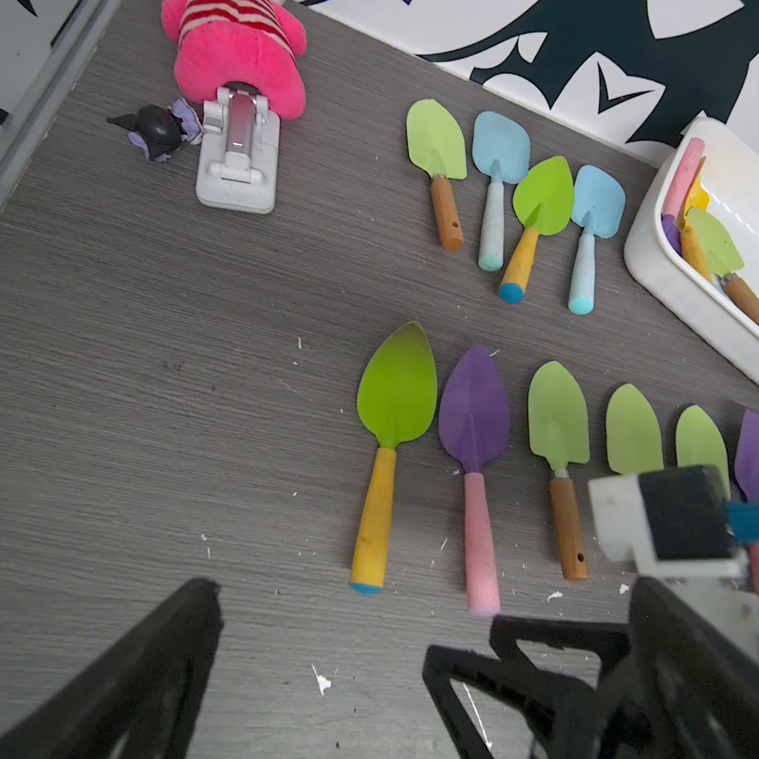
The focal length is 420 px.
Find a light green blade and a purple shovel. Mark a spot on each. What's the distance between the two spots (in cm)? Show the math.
Light green blade: at (395, 401), depth: about 37.7 cm
Purple shovel: at (475, 417), depth: about 39.4 cm
Difference in the image plane: about 7.5 cm
Depth difference = 39.4 - 37.7 = 1.7 cm
Total distance = sqrt(difference in the image plane^2 + depth difference^2) = sqrt(7.5^2 + 1.7^2) = 7.7 cm
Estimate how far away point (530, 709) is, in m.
0.158
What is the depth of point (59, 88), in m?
0.373
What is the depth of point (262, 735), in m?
0.289
